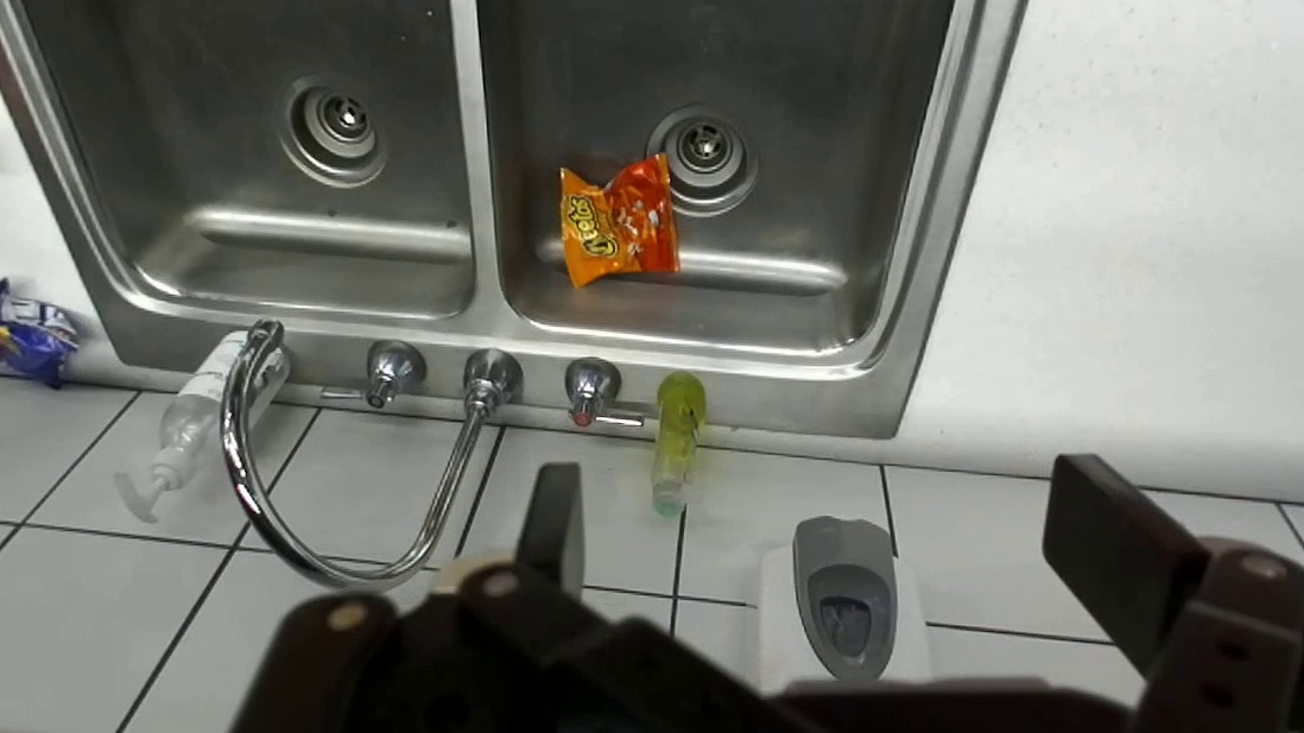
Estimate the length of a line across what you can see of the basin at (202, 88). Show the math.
Physical span ≈ 83.3 cm
Edges: (52, 207), (964, 207)
Span in the image = 964 − 52 = 912 px
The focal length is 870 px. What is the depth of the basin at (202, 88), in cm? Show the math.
Depth = focal length × physical span / span in the image = 870 × 83.3 / 912 = 79.5 cm
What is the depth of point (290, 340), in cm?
88.8
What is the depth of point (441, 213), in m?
0.923
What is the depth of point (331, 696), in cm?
9.1
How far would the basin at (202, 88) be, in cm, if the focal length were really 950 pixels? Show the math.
Depth = focal length × physical span / span in the image = 950 × 83.3 / 912 = 86.8 cm
